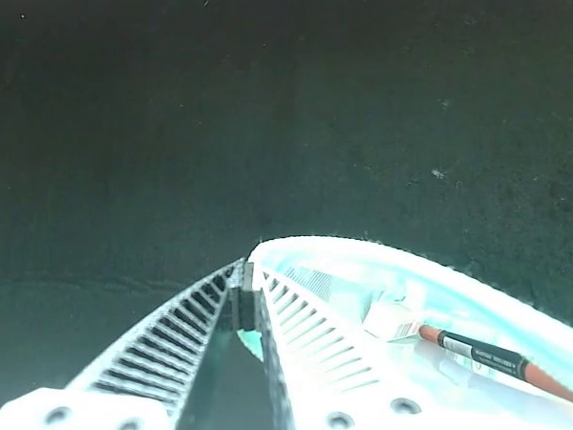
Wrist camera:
- Estimate the camera's range to point (248, 93). Answer in a sentence.
- It's 339 mm away.
- Hey, which is nearer the camera, point (118, 20) or point (435, 10)? Tell me briefly.
- Point (435, 10).
- How far back from the lens is point (187, 20)? Answer in a sentence.
- That's 357 mm.
- How far off is point (183, 82) from point (368, 49)? Answer in a sentence.
- It comes to 148 mm.
- how far away is point (368, 49) from the camera in this shot
Tell me briefly.
- Estimated at 325 mm.
- How far is point (252, 133) from where the picture was taken? Tell me briefly.
- About 334 mm.
- Let me know the depth of point (183, 82). Tell me briefly.
- Close to 351 mm.
